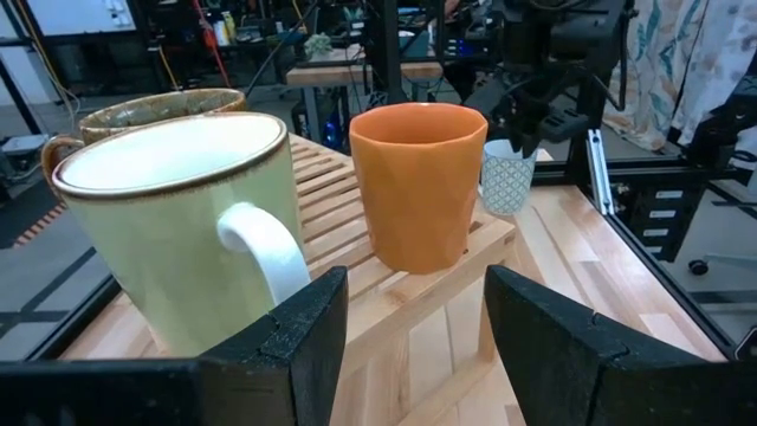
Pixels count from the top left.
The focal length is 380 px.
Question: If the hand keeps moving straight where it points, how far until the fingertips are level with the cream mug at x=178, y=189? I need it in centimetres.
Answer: 3.6 cm

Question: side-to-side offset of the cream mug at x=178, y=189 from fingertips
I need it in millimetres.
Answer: Left by 84 mm

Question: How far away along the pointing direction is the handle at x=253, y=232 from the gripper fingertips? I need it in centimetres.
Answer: 2.7 cm

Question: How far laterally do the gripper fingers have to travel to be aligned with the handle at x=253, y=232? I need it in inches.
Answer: Left by 2.2 in

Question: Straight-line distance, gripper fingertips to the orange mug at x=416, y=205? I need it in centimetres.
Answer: 12.8 cm

